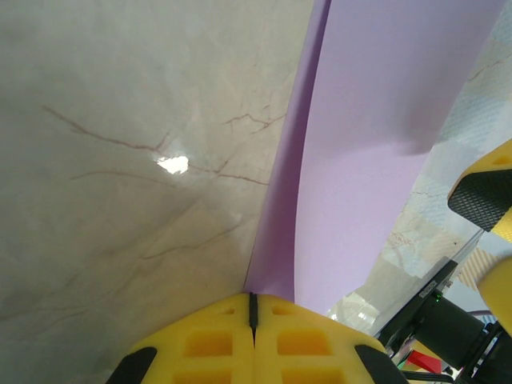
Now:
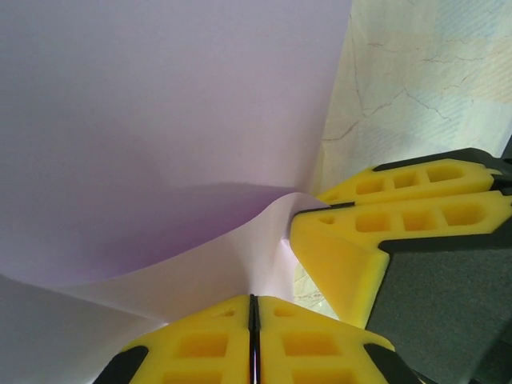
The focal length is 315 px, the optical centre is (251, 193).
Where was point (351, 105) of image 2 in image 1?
[487, 49]
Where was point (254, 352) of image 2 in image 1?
on the gripper
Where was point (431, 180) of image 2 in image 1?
out of view
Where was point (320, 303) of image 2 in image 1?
[397, 249]
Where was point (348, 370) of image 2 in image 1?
on the gripper
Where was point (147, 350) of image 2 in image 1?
on the gripper
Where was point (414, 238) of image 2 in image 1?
out of view
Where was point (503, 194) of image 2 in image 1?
out of view
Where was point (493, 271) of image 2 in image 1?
out of view
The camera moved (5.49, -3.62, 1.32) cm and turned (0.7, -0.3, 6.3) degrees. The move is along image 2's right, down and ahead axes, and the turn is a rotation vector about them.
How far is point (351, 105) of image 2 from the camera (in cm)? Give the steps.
Same point in image 1: (487, 49)
Lens distortion: small
Corrected for the turn = (487, 49) rotated by (-0.7, 0.3, -6.3) degrees = (471, 28)
Parallax in x = 471 - 351 = 120 px
Pixels from centre = 471 - 251 = 220 px
Depth = (focal length · move right - pixels from centre · move ahead) / parallax = (315 · 5.49 - 220 · 1.32) / 120 = (1729.35 - 290.4) / 120 = 1438.95 / 120 = 12.0 cm
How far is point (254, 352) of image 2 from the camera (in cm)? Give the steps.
Same point in image 1: it moves with the camera, so can't triangulate
Depth by eye ≈ 7.1 cm
